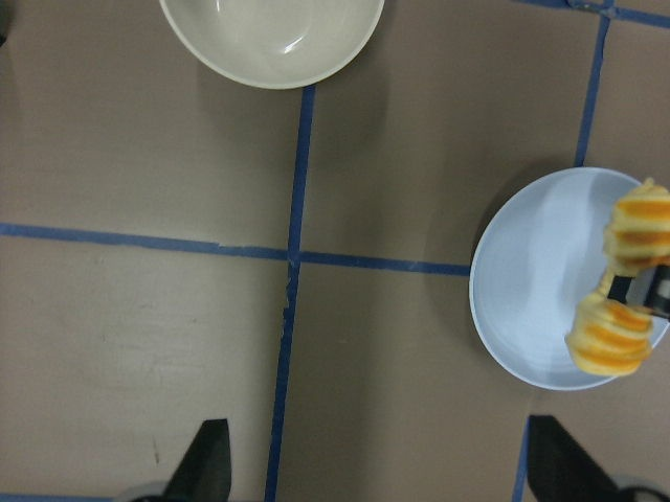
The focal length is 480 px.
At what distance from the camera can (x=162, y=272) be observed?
0.419 metres

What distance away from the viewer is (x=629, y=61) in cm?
43.0

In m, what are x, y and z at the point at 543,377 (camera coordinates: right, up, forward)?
(0.187, -0.116, 0.442)

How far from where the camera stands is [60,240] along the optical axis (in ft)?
1.334

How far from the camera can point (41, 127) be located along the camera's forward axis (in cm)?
39.2

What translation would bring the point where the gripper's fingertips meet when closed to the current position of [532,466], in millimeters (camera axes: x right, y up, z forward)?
(45, -6, -17)

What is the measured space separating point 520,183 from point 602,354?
16.3cm

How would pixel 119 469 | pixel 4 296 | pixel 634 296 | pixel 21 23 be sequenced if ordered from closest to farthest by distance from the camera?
1. pixel 634 296
2. pixel 21 23
3. pixel 4 296
4. pixel 119 469

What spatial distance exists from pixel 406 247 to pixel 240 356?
18.0cm

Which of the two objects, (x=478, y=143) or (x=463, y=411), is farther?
(x=463, y=411)

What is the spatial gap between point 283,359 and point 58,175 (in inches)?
9.70

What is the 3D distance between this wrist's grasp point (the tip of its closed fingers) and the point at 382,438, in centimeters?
32.8

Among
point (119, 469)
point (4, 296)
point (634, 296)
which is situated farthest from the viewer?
point (119, 469)

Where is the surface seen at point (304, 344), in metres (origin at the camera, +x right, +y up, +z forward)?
(-0.032, -0.086, 0.442)

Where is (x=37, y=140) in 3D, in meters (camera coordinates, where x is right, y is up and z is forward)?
(-0.246, 0.089, 0.393)

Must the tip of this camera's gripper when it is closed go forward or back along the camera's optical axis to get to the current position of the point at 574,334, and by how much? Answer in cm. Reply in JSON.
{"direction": "forward", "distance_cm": 21.4}

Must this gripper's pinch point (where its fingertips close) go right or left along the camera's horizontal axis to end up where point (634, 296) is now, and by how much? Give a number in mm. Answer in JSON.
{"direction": "right", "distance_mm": 177}

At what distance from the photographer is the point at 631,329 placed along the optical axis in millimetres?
343

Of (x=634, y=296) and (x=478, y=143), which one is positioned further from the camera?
(x=478, y=143)

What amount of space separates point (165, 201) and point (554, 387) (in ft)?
1.249

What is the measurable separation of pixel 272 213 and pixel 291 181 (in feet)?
0.107

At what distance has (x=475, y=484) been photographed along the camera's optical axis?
0.481 m

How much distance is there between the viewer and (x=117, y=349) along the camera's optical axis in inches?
16.77

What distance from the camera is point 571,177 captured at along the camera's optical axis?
429mm

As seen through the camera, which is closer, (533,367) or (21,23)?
(21,23)

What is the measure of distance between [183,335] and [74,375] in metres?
0.101

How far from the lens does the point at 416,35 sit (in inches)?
16.09
